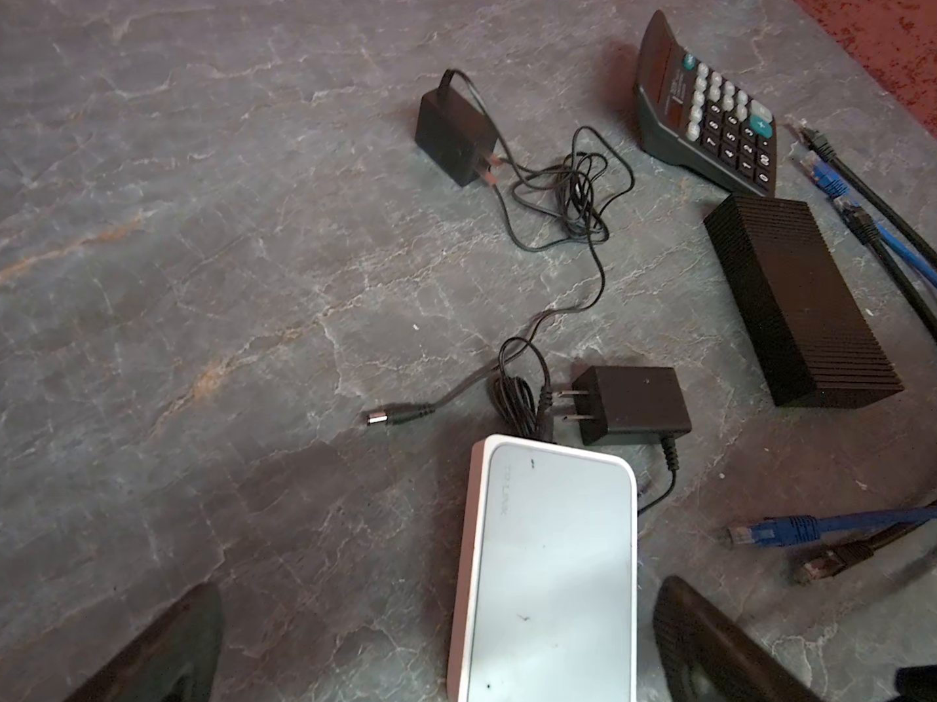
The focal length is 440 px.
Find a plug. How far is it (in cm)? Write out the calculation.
Pixel: (453, 128)
Endpoints: (427, 154), (481, 111)
Span in pixels = √((481 − 427)² + (154 − 111)²) = 69 px
Actual span ≈ 4.3 cm
Depth = focal length × actual span / span in pixels = 440 × 4.3 / 69 = 27.4 cm
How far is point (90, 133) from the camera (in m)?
0.264
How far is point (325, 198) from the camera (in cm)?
27.7
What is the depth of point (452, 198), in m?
0.297
